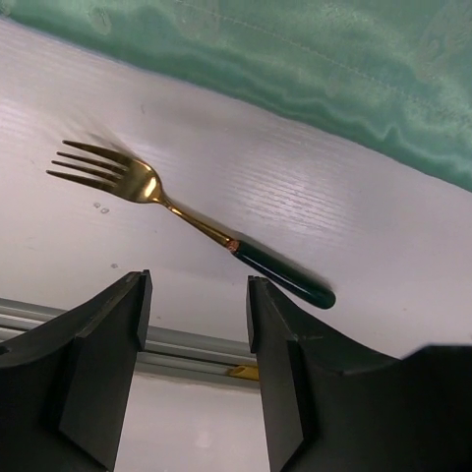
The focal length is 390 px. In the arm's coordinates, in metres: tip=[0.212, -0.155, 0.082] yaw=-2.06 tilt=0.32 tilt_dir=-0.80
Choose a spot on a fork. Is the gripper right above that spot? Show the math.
Fork: at (120, 174)
Where the gripper would land: (187, 197)
Gap right in the image ≈ -0.035 m
Gap up in the image ≈ 0.014 m
Image right, in the arm's axes = (cos(yaw), sin(yaw)) = (cos(-2.06), sin(-2.06)) = (-0.470, -0.883)
Image up, in the arm's axes = (-sin(yaw), cos(yaw)) = (0.883, -0.470)
Move = gap right × image right + gap up × image up = -0.035 × (-0.470, -0.883) + 0.014 × (0.883, -0.470) = (0.029, 0.024) m
Target = tip + move = (0.212, -0.155) + (0.029, 0.024) = (0.241, -0.131) m
Distance to move = √(0.029² + 0.024²) = 0.038 m
Lined up (within 0.02 m)? 0.038 ≥ 0.02, so no
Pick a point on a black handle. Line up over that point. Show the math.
Black handle: at (266, 265)
Where the gripper would land: (187, 197)
Gap right in the image ≈ 0.045 m
Gap up in the image ≈ -0.045 m
Image right, in the arm's axes = (cos(yaw), sin(yaw)) = (cos(-2.06), sin(-2.06)) = (-0.470, -0.883)
Image up, in the arm's axes = (-sin(yaw), cos(yaw)) = (0.883, -0.470)
Move = gap right × image right + gap up × image up = 0.045 × (-0.470, -0.883) + (-0.045) × (0.883, -0.470) = (-0.061, -0.019) m
Target = tip + move = (0.212, -0.155) + (-0.061, -0.019) = (0.151, -0.174) m
Distance to move = √((-0.061)² + (-0.019)²) = 0.064 m
Already lined up (within 0.02 m)? 0.064 ≥ 0.02, so no
